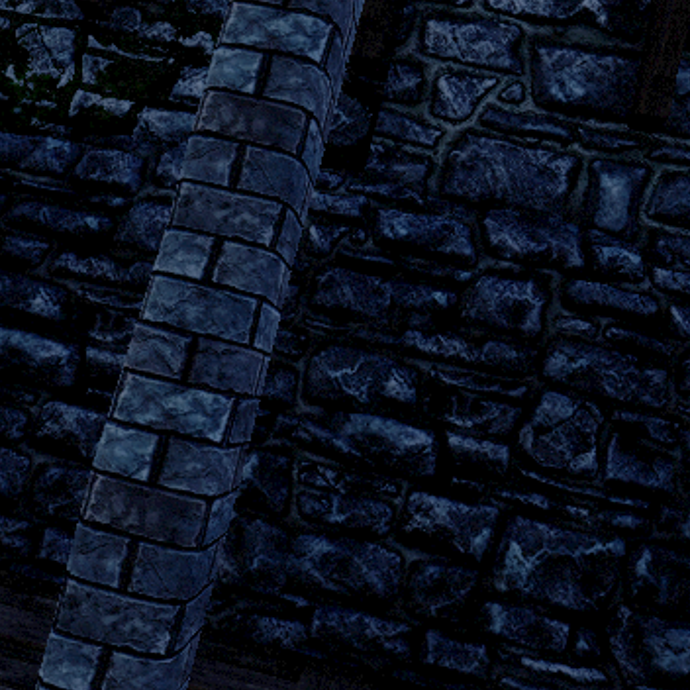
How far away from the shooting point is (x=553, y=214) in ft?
14.2

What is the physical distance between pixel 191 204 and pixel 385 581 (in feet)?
8.45

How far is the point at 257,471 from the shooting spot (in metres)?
3.81

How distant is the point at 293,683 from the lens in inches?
130

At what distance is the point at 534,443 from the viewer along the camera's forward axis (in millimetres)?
3766

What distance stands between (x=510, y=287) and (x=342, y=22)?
2.30m

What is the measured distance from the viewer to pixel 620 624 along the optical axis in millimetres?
3588

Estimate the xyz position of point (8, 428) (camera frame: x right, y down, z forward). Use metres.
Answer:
(-2.11, 0.52, 4.07)

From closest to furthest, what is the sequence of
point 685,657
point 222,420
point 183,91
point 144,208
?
1. point 222,420
2. point 685,657
3. point 144,208
4. point 183,91

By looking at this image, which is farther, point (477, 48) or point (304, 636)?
point (477, 48)

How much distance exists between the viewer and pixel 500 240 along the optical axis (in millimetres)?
4098

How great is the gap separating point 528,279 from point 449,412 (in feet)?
3.32

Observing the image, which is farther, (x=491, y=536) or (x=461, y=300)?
(x=461, y=300)

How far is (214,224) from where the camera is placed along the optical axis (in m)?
1.94

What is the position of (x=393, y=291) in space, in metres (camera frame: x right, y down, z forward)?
(0.31, -0.35, 3.98)

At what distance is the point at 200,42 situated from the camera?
480cm

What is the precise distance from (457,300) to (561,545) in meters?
1.59

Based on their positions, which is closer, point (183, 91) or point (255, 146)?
point (255, 146)

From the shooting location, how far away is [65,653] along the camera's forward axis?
1834mm

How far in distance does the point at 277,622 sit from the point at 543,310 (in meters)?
2.48

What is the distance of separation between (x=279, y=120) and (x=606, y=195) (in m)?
3.14

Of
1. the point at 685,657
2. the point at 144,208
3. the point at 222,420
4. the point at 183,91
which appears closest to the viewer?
the point at 222,420

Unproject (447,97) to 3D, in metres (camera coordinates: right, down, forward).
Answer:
(0.75, -1.80, 4.48)
